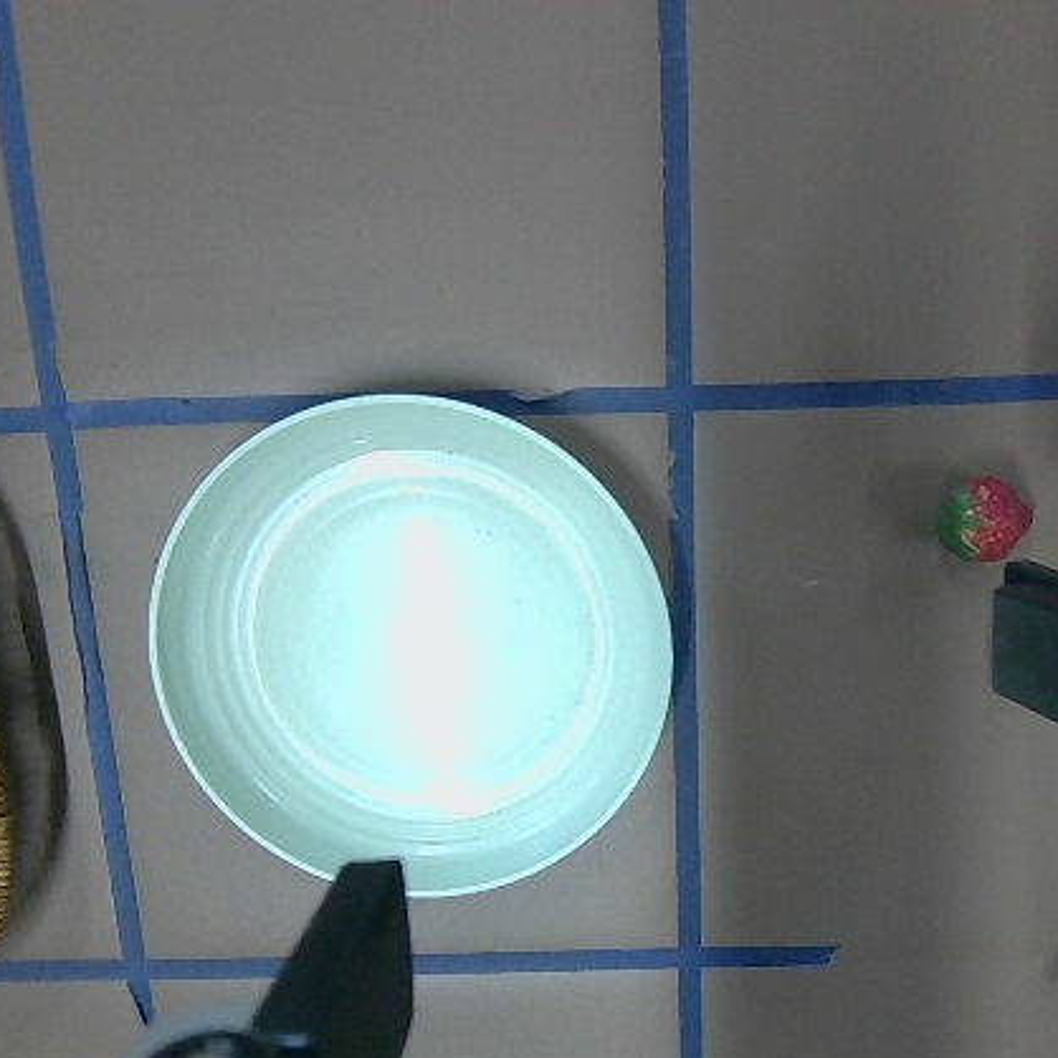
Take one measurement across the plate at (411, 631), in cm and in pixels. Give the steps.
Physical span ≈ 19.7 cm
Edges: (152, 590), (668, 696)
Apparent span = sqrt((668 - 152)^2 + (696 - 590)^2) = 527 px
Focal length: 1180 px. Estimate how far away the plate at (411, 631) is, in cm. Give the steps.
Depth = focal length * physical span / apparent span = 1180 * 19.7 / 527 = 44.1 cm
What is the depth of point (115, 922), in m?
0.500
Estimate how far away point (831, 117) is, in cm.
42.4
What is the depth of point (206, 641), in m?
0.455
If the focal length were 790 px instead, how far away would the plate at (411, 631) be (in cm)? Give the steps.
Depth = focal length * physical span / apparent span = 790 * 19.7 / 527 = 29.5 cm
